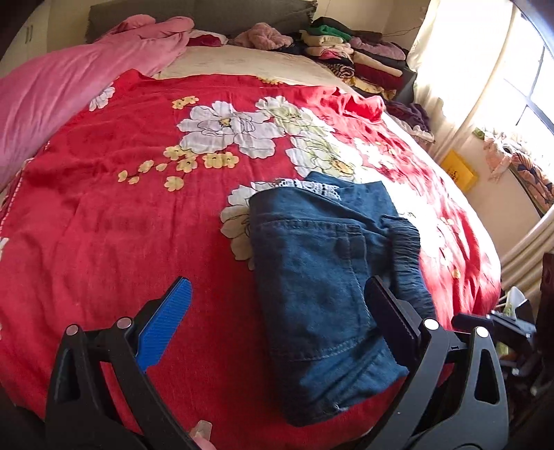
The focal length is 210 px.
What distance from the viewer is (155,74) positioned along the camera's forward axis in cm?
51.6

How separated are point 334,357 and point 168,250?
15.6 centimetres

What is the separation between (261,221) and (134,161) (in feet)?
0.639

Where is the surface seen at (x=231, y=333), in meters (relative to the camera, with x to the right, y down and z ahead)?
(-0.034, 0.085, 0.143)

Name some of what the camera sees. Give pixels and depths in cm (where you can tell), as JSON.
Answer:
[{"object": "pink blanket", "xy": [69, 80]}, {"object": "red floral bedspread", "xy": [121, 215], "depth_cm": 17.7}, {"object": "blue denim pants", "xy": [319, 277], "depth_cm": 14.0}]

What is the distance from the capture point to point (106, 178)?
20.0cm

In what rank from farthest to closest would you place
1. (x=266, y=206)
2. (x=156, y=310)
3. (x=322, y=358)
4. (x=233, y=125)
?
(x=233, y=125)
(x=266, y=206)
(x=322, y=358)
(x=156, y=310)

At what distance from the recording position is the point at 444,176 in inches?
18.27

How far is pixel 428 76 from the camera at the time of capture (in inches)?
46.97

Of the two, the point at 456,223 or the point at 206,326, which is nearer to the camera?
the point at 206,326

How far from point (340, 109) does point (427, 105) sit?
1629mm

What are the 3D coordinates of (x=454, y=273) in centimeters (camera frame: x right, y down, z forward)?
(26.9, 7.9, 23.1)

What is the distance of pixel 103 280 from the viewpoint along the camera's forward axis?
13.3cm

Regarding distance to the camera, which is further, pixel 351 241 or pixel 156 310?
pixel 351 241

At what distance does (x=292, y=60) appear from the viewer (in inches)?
42.48

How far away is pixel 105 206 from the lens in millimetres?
178

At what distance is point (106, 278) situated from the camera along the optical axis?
0.136 m

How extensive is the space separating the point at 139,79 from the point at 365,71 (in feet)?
5.543
